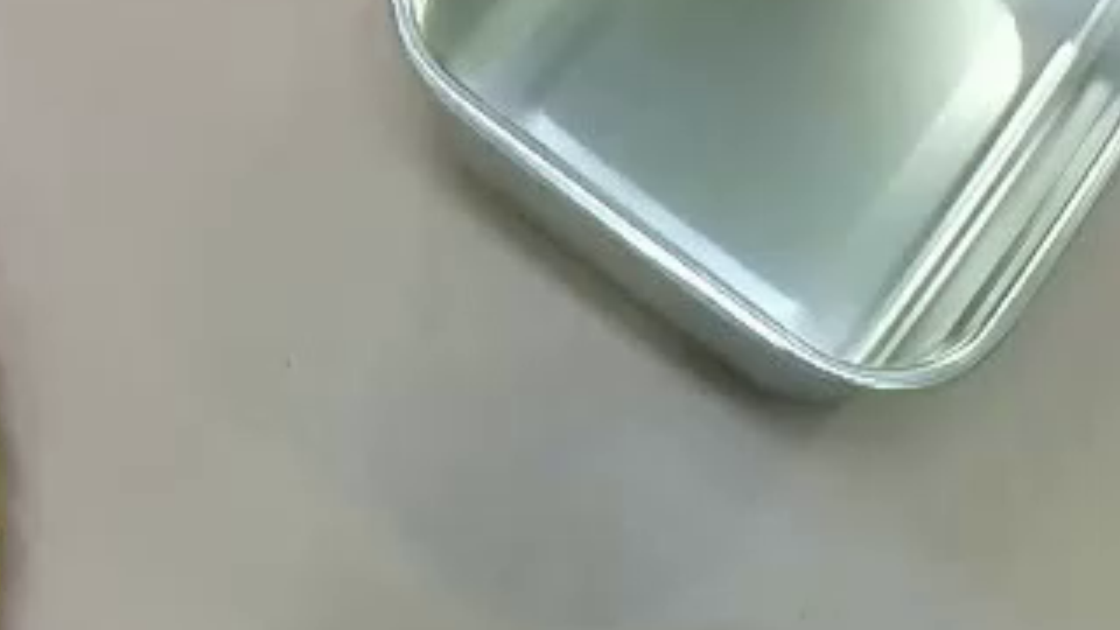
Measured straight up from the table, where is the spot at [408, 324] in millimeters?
0
